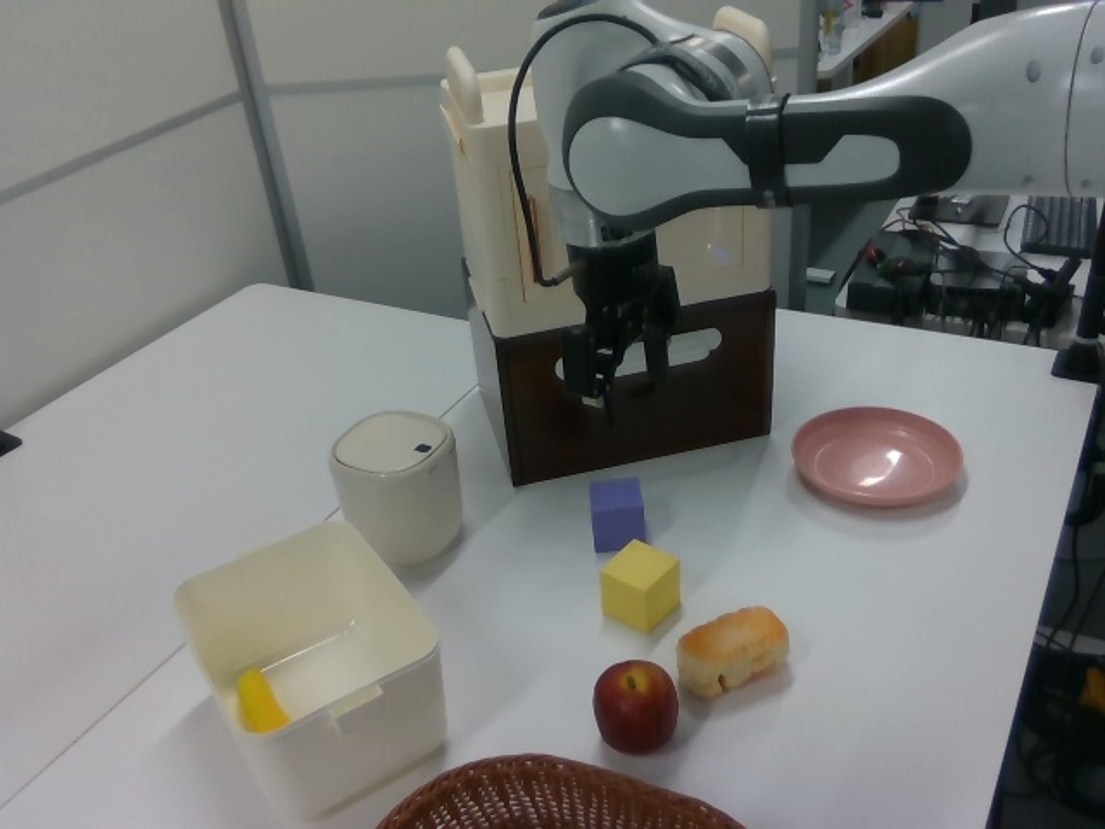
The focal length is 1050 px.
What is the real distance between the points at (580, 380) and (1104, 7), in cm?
45.9
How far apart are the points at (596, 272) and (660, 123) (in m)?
0.210
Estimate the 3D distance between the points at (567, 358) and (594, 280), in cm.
6.9
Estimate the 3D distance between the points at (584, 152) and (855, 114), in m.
0.172
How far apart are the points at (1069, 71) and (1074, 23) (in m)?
0.031
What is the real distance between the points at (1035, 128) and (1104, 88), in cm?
3.9
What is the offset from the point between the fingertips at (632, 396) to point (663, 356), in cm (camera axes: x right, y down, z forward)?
2.9, -3.7, 1.1
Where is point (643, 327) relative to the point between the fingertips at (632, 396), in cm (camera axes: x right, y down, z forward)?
0.7, -6.0, -3.3
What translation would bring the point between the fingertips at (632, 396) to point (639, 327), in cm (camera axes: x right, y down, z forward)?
0.3, -6.0, -3.8
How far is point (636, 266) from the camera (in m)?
0.854
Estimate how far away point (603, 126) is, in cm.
67.1
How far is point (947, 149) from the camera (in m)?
0.599
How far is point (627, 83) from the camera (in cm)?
67.7
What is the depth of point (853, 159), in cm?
61.9
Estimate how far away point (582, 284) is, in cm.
87.1
